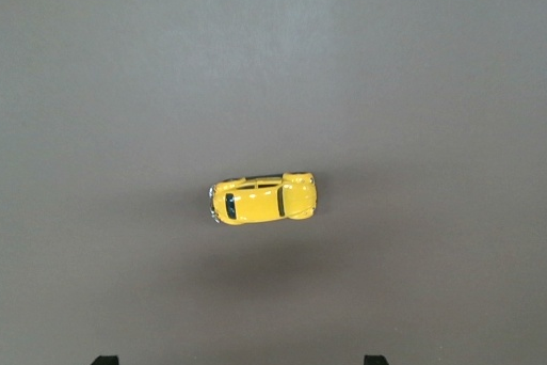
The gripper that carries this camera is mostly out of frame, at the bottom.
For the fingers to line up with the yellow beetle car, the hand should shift 3 millimetres to the right.
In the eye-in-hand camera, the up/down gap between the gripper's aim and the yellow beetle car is 48 millimetres up.
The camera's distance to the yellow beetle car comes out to 405 millimetres.
